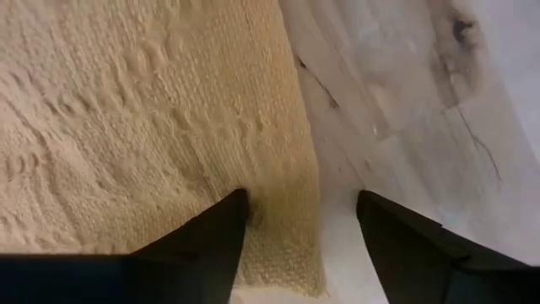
Input: is the camera less than 8 inches away from the point at (326, 274)
Reply YES or NO.
Output: YES
Input: what is distance of the point at (374, 106) to the camera
In inches, please.
Output: 4
Input: What is the depth value of the point at (164, 30) (inches)?
Output: 4
Input: how far away is the point at (377, 211) from the point at (249, 263)
In inches, please.
Output: 2
Input: How far back from the lens is the point at (249, 263) (inches)?
Output: 5
Input: How far is the point at (377, 211) from where the picture was taken (inches)?
Output: 3
Input: i need the depth for the point at (242, 232)
In inches, please.
Output: 4
Input: What is the Euclidean distance between the point at (326, 274) and the point at (426, 113) (inches)?
Output: 3
